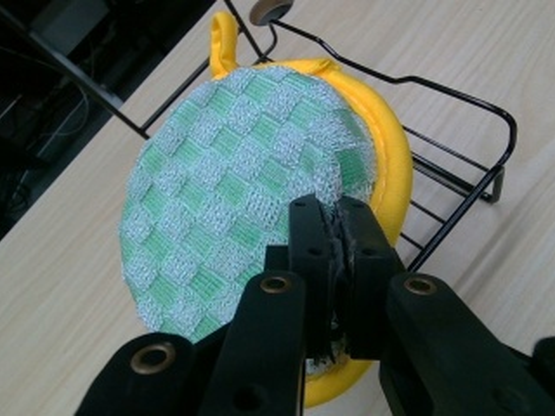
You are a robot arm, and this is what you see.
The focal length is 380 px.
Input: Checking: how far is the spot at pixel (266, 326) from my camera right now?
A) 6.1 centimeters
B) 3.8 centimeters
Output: A) 6.1 centimeters
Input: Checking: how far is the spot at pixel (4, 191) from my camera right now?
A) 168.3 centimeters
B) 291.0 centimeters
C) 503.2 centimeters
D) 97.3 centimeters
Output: A) 168.3 centimeters
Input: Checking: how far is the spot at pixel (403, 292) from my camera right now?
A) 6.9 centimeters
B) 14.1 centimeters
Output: A) 6.9 centimeters
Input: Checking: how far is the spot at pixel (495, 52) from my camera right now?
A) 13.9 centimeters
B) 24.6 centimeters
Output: B) 24.6 centimeters
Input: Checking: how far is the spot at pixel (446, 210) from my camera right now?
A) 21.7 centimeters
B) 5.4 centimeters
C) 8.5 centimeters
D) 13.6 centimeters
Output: A) 21.7 centimeters
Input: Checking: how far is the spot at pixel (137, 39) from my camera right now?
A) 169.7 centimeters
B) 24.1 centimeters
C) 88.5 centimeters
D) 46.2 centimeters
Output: A) 169.7 centimeters
